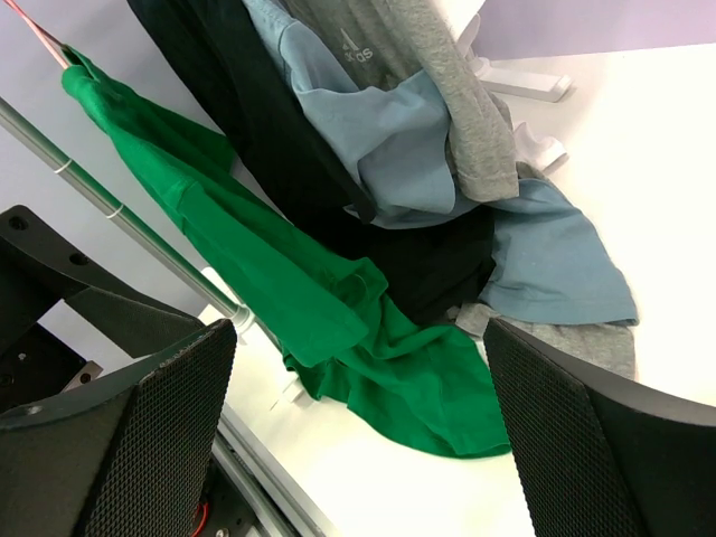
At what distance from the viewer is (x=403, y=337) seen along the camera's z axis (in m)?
0.45

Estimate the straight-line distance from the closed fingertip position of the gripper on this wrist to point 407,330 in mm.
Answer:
312

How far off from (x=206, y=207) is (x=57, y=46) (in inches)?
8.28

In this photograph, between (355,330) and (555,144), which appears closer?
(355,330)

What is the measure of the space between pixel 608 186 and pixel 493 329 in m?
0.43

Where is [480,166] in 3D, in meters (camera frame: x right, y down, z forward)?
(0.107, -0.098, 0.398)

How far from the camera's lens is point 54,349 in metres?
0.24

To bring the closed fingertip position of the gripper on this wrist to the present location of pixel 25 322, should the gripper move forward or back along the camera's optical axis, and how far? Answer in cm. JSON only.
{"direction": "forward", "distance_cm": 6.9}

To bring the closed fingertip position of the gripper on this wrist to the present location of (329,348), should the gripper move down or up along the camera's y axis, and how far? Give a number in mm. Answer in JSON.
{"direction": "down", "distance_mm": 44}

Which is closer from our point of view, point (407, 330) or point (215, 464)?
point (407, 330)

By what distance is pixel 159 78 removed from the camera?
2.118 ft

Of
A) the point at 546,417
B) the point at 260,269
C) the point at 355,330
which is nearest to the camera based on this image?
the point at 546,417

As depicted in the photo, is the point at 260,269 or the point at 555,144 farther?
the point at 555,144

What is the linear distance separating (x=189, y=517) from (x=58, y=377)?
0.18 meters

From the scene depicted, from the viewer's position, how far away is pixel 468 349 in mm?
447

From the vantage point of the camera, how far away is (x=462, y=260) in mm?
422

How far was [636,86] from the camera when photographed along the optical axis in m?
0.55

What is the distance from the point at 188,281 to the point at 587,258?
0.47 m

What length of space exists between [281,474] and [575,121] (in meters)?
0.56

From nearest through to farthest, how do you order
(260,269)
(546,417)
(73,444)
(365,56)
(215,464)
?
(73,444) → (546,417) → (260,269) → (365,56) → (215,464)

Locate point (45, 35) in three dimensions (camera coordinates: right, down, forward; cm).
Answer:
(-25.8, -19.4, 35.3)

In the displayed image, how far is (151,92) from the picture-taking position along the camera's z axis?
0.65 meters

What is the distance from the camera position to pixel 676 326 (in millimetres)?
367

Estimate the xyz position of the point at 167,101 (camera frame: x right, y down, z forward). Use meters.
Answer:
(-0.297, -0.262, 0.662)

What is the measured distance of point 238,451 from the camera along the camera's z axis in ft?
1.75

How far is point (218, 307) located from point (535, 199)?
0.43m

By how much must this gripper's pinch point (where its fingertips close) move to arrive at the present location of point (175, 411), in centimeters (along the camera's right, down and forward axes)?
(-4.3, 1.3, -4.6)
